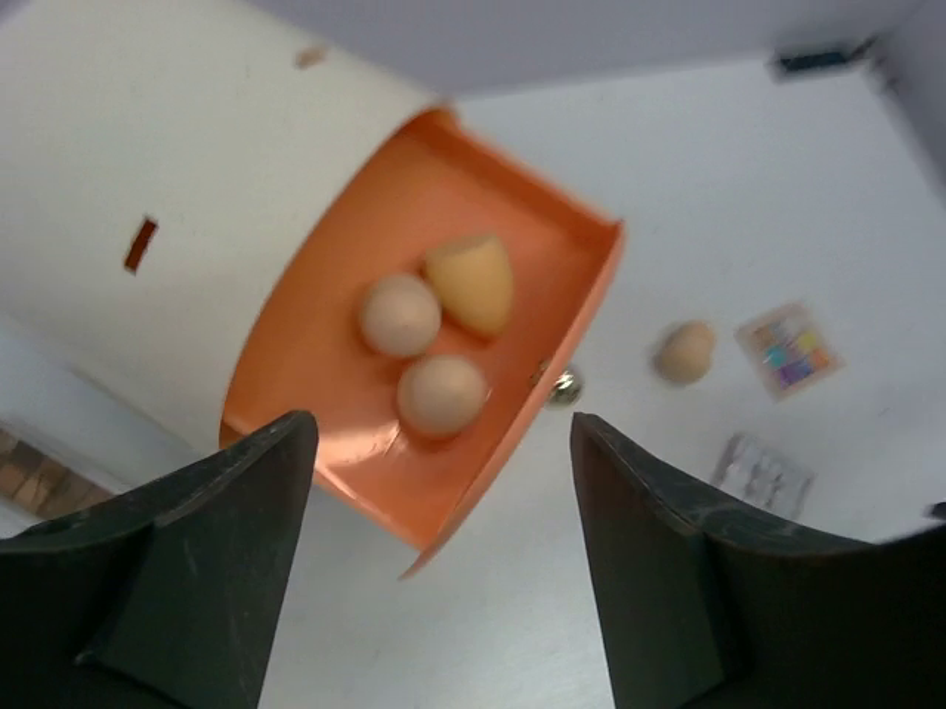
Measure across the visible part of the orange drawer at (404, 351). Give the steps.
Real size ≈ 18.8 cm
Endpoints: (319, 484), (523, 168)
Size in the image = √((523 − 319)² + (484 − 168)²) = 376 px
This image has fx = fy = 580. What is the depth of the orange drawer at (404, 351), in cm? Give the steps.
Depth = focal length × real size ÷ size in the image = 580 × 18.8 ÷ 376 = 29.0 cm
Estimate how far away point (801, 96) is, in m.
0.636
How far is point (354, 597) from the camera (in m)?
0.414
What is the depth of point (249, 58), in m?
0.256
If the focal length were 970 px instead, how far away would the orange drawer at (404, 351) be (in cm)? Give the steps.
Depth = focal length × real size ÷ size in the image = 970 × 18.8 ÷ 376 = 48.5 cm
